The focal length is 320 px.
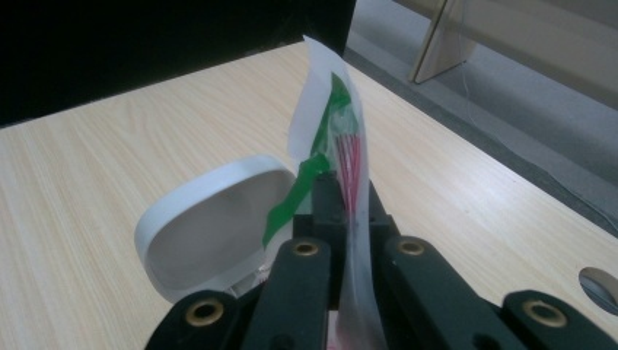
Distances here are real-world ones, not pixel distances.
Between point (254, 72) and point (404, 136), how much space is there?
0.818 ft

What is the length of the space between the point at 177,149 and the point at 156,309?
18.5 cm

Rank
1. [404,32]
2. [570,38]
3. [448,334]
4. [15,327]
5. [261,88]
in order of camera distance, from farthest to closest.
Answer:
[404,32] > [570,38] > [261,88] > [15,327] > [448,334]

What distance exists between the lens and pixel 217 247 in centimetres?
14.7

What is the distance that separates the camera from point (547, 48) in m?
1.325

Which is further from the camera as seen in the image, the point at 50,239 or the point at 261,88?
the point at 261,88

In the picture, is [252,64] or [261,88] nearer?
[261,88]

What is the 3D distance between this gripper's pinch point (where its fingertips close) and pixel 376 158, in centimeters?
30.3

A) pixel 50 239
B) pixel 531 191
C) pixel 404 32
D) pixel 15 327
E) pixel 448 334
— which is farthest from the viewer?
pixel 404 32

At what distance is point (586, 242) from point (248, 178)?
413 mm

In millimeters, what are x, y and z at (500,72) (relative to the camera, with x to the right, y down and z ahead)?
(1272, -682, 2083)

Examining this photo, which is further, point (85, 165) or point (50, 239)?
point (85, 165)

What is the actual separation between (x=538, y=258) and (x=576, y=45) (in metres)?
1.372

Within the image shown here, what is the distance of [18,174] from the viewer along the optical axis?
32.4cm

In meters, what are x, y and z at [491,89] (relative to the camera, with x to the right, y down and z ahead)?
(1.120, -0.522, 1.924)

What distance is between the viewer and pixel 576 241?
353 mm

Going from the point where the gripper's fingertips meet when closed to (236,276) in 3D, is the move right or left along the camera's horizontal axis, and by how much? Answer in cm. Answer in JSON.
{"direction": "left", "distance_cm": 4.7}

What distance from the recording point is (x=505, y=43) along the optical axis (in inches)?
56.29

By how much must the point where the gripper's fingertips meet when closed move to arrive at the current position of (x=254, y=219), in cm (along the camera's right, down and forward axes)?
(-3.4, 1.4, 3.8)

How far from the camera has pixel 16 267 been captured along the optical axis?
0.264 meters

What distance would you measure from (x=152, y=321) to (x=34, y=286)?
10.3 cm

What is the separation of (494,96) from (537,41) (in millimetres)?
557

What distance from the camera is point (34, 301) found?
0.249 meters

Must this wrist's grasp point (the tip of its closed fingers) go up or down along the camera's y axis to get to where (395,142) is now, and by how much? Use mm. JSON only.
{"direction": "up", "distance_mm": 51}

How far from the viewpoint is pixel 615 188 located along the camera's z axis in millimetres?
1479

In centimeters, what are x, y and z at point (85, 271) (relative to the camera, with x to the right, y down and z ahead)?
(-19.0, 8.3, 26.8)

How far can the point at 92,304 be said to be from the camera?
0.252 meters
